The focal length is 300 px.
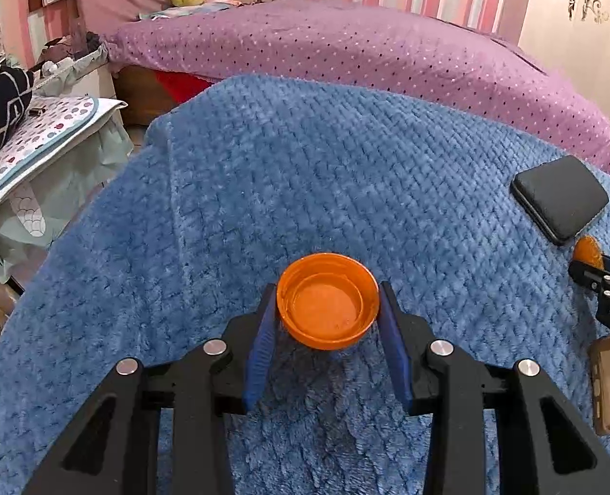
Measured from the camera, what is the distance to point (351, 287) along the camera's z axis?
120 mm

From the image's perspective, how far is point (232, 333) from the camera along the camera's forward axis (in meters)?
0.087

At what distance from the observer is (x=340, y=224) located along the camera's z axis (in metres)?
0.195

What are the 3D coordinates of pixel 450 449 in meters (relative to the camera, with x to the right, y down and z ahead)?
(0.027, 0.040, 0.043)

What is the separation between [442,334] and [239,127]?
23.4 centimetres

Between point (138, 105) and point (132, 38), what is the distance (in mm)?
302

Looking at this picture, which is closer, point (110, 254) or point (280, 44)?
point (110, 254)

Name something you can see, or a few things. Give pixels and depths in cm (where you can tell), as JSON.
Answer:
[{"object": "peel", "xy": [587, 249]}, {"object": "blue blanket", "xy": [327, 162], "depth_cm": 23.2}, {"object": "orange bottle cap", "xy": [327, 314], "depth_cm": 11.5}]

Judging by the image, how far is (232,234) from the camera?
0.183 m

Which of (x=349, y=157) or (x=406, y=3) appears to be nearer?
(x=349, y=157)

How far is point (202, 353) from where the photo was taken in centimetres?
7.4

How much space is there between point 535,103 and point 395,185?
0.815 metres

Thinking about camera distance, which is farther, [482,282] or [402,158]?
[402,158]

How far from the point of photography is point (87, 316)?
138 mm

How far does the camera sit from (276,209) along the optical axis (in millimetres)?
198

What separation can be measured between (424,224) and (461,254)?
0.113ft

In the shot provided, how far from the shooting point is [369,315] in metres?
0.112

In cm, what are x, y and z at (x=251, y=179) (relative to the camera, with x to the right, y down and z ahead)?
(-4.0, -5.0, 21.5)
